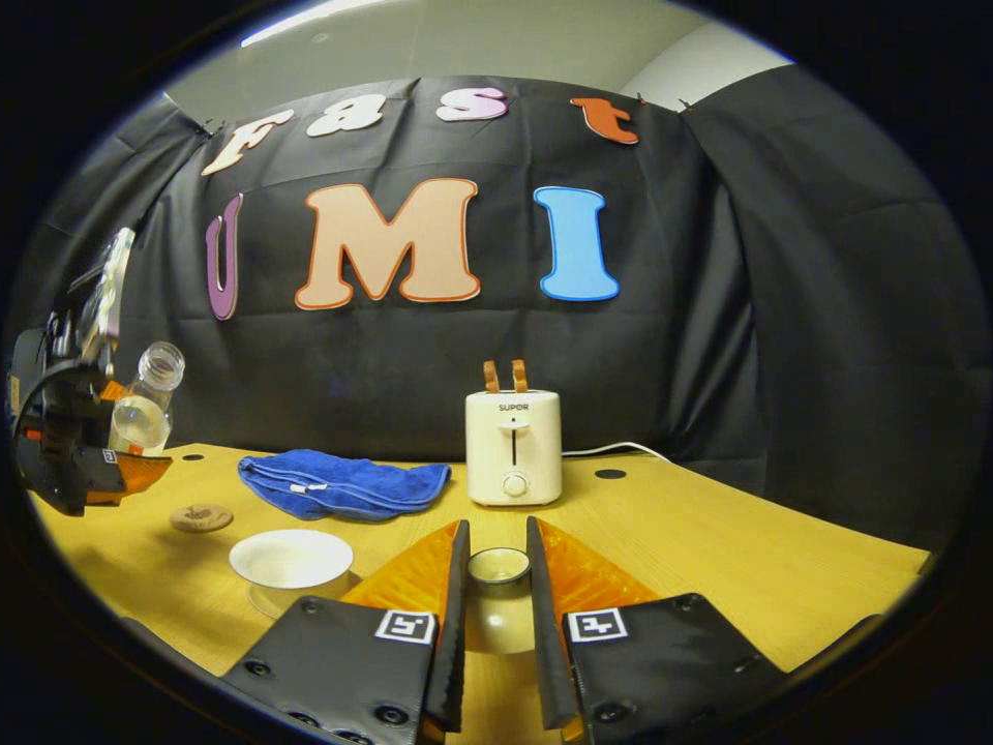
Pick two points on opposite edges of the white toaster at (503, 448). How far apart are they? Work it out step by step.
Physical span ≈ 13.5 cm
Endpoints: (465, 448), (561, 448)
Apparent span = 561 − 465 = 96 px
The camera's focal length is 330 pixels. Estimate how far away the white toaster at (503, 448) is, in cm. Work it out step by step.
Distance from the camera = focal length × physical span ÷ apparent span = 330 × 13.5 ÷ 96 = 46.4 cm
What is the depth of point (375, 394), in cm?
67.0
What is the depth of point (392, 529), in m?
0.368
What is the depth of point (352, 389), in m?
0.663
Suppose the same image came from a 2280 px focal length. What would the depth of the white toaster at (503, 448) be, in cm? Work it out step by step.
Distance from the camera = focal length × physical span ÷ apparent span = 2280 × 13.5 ÷ 96 = 320.6 cm
